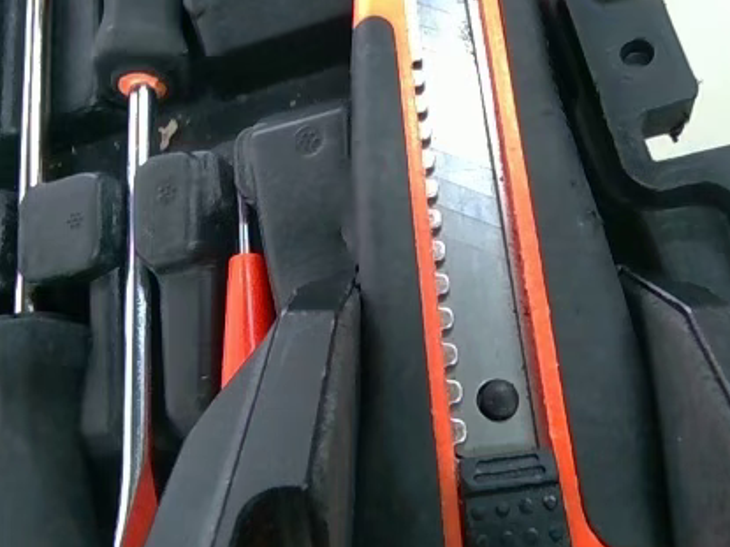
### I need to know which of point (370,37) and point (81,185) is farther from the camera.
point (81,185)

### Give the 3D distance separating point (20,266) and the orange-black utility knife at pixel (465,291). Answer in m. Digits only.
0.086

### Roughly how much farther back than the orange-black utility knife at pixel (465,291) is point (36,335)? Answer in m. Digits only.
0.037

### What's the range from the camera to point (213,361)? Answer in m. Digits only.
0.117

### Tell me the distance from the viewpoint to point (255,160). Answer in m. Digits only.
0.120

### How far off is point (20,266) from whoever took this picture? Answer in m. Digits only.
0.130

### camera to point (88,269) distance pls
Answer in m. Digits only.
0.126

